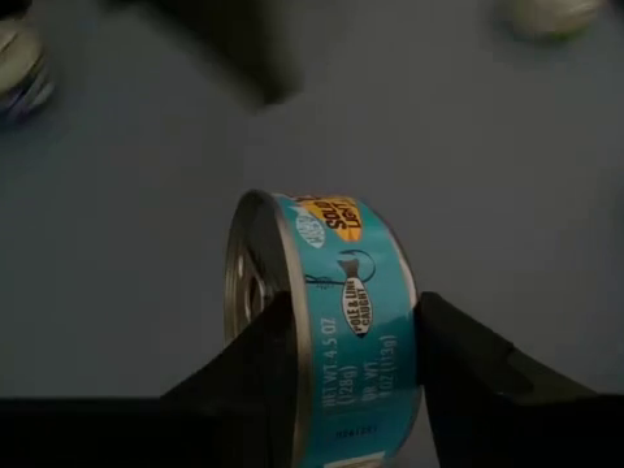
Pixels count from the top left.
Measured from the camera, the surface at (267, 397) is 0.07 meters away.
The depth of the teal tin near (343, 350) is 0.09 meters.
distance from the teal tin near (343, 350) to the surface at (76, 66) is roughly 0.34 meters
